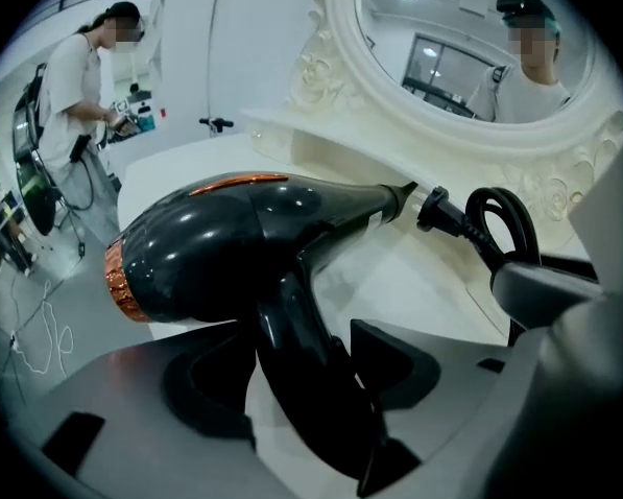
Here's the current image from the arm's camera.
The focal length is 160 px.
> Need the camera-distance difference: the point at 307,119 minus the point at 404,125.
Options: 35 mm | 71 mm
71 mm
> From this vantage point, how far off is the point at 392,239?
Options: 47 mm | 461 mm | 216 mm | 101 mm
216 mm
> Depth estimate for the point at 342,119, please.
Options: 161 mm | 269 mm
269 mm
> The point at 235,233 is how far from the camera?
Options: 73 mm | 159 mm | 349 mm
73 mm
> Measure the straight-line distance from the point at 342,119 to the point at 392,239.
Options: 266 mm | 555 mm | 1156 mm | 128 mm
266 mm
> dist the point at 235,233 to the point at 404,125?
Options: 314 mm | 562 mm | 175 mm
314 mm
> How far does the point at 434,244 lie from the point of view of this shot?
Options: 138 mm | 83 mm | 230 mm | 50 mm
230 mm
